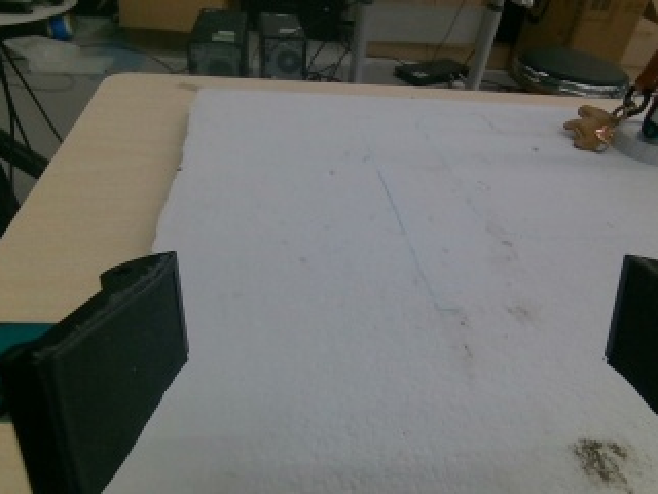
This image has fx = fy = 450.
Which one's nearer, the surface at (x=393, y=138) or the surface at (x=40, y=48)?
surface at (x=393, y=138)
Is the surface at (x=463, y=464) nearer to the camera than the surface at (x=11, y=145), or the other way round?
surface at (x=463, y=464)
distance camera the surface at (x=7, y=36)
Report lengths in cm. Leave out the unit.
216.9
